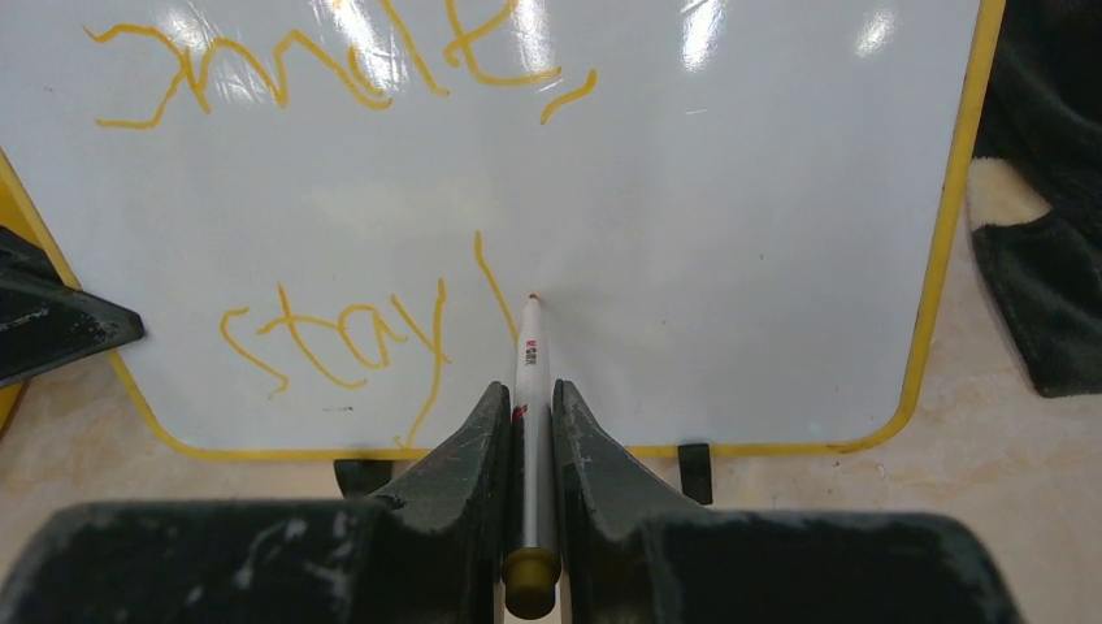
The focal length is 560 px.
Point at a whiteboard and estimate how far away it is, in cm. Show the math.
Pixel: (319, 172)
Endpoints: (44, 228), (933, 228)
Size in the image = 933 - 44 = 889 px
Physical size ≈ 34.3 cm
Depth = focal length · physical size / size in the image = 560 · 34.3 / 889 = 21.6 cm
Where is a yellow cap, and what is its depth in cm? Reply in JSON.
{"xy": [529, 568], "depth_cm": 8.5}
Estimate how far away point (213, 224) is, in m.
0.222
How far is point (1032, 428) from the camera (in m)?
0.248
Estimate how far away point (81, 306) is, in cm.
24.0
